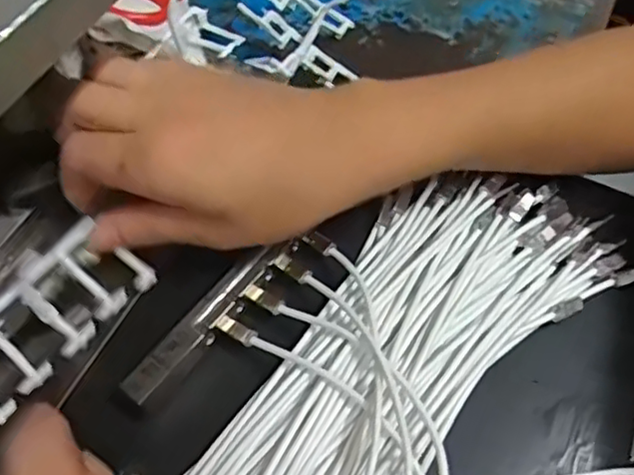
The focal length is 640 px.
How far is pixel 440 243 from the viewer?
0.346 meters

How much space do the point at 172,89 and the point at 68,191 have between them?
75 millimetres

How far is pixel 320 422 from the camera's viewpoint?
0.960 ft

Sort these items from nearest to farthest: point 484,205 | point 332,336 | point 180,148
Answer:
point 180,148
point 332,336
point 484,205

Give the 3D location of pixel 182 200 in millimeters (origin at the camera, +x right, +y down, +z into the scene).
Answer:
(-59, -16, 286)

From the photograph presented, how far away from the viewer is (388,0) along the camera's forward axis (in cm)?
46.7

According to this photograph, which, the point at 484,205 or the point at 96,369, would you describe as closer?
the point at 96,369

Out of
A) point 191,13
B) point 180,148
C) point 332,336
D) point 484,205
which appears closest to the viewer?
point 180,148

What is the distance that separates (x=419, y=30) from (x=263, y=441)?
0.999ft

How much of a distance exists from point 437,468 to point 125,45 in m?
0.316

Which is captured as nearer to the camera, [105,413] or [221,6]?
[105,413]

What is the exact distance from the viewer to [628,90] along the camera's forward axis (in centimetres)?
34.1

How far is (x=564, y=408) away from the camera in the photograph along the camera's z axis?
1.055ft

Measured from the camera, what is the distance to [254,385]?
32.4 centimetres

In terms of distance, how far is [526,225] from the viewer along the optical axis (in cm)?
35.5

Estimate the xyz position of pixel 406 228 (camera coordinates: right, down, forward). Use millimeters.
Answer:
(50, -5, 355)

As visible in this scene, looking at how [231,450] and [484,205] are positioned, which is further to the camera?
[484,205]

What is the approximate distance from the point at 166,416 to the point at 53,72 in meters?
0.220

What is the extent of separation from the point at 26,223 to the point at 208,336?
4.72 inches

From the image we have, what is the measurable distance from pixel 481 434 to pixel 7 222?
0.876ft

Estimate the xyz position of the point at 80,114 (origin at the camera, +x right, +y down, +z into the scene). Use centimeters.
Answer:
(-11.0, -5.7, 30.3)

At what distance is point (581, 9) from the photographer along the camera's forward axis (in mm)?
480

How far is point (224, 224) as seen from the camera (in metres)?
0.296
